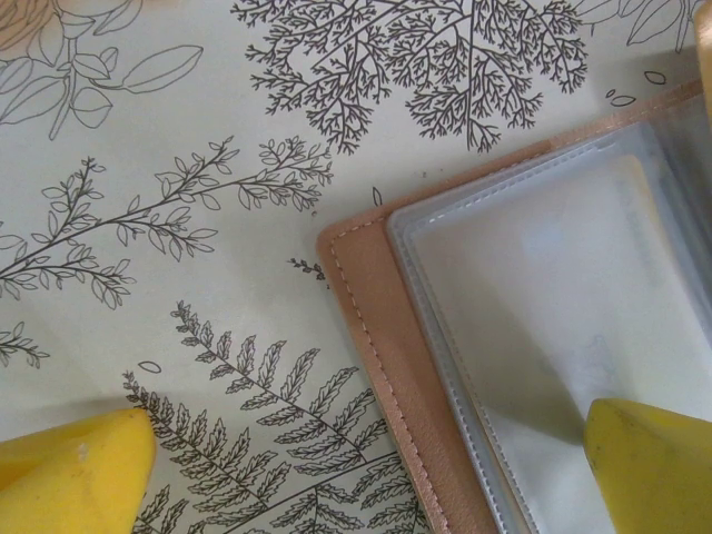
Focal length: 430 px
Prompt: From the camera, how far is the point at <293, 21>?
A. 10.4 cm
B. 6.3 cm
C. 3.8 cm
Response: A. 10.4 cm

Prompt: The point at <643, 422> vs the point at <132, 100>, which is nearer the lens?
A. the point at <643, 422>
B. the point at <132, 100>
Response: A. the point at <643, 422>

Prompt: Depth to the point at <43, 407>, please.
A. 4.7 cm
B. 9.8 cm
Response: B. 9.8 cm

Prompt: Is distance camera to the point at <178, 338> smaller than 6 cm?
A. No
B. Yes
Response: A. No

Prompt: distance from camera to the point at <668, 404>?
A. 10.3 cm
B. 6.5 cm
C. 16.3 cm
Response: A. 10.3 cm

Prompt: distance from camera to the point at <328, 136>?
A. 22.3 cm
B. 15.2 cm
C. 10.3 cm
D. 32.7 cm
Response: C. 10.3 cm

